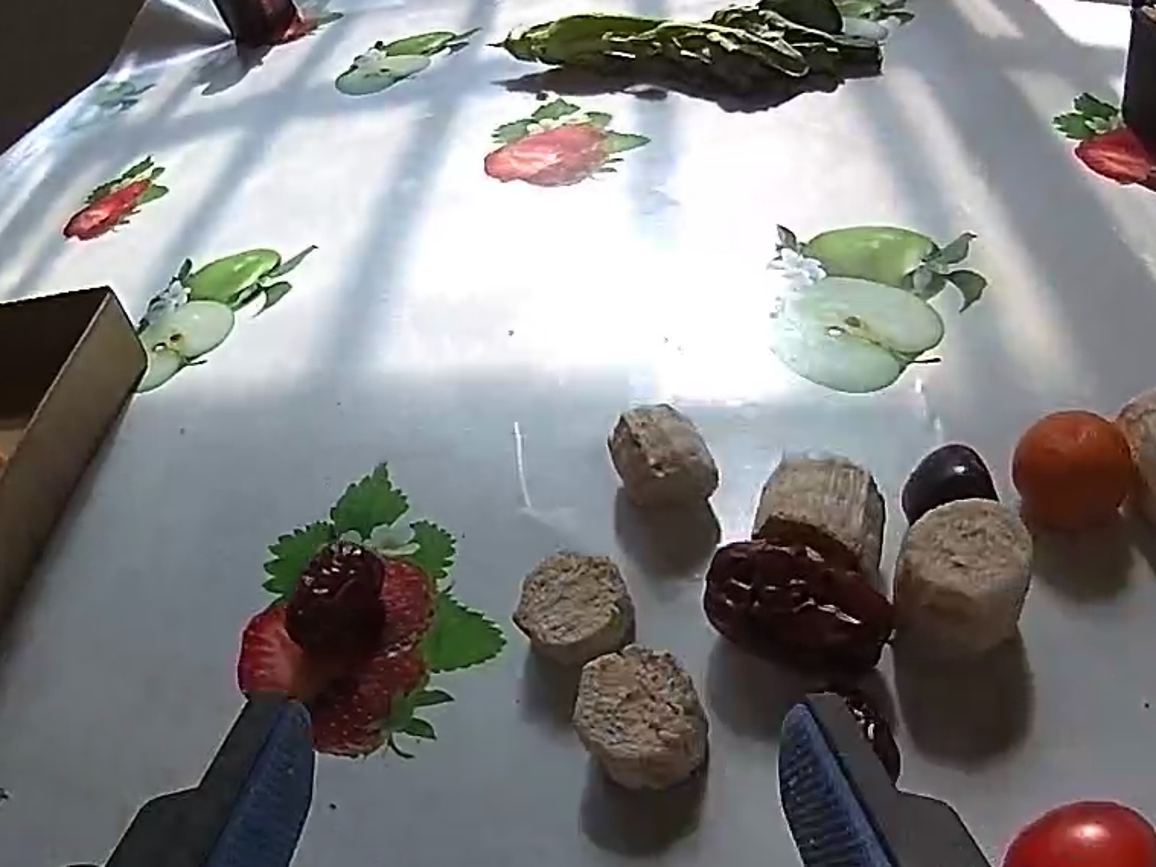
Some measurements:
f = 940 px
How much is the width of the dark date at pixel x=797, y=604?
I'd put it at 2.8 cm.
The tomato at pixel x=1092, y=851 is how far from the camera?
13.9 cm, roughly.
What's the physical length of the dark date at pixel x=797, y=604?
It comes to about 4.2 cm.
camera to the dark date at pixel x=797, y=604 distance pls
I'd estimate 19.6 cm.
